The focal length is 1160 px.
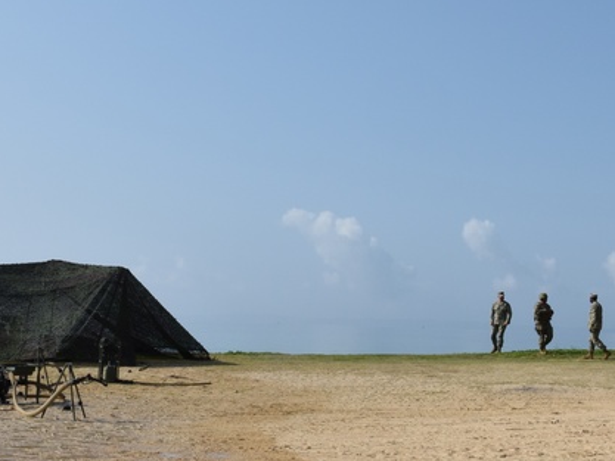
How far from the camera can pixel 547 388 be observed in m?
20.1

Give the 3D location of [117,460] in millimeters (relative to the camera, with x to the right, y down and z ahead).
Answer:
(-1908, 2322, 11836)

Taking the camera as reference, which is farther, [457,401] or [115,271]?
[115,271]

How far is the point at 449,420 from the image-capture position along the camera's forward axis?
15.2 m

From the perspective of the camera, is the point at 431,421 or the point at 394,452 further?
the point at 431,421

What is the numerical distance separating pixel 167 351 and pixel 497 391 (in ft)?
33.5

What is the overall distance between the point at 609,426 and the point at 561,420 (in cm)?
92

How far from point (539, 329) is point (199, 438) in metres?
17.6

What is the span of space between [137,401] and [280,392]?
263 centimetres

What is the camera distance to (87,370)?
82.0 ft

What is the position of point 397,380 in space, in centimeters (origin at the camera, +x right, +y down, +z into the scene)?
(173, 288, 2203)

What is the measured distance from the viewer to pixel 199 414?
16444 millimetres

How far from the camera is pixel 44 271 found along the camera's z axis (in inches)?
1087

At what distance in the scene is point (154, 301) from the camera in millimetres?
27623

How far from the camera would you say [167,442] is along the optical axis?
1330 centimetres

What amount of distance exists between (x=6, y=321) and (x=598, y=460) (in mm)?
18392

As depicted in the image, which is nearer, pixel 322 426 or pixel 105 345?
pixel 322 426

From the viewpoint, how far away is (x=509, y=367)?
25.7 m

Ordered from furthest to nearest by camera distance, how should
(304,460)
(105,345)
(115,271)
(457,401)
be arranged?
(115,271) → (105,345) → (457,401) → (304,460)

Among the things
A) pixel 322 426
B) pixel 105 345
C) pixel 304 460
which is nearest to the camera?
pixel 304 460

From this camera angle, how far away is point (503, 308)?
101 ft

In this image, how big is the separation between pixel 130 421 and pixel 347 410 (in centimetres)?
322

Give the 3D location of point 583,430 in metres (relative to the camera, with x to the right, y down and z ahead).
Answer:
(3.30, 2.40, 13.67)
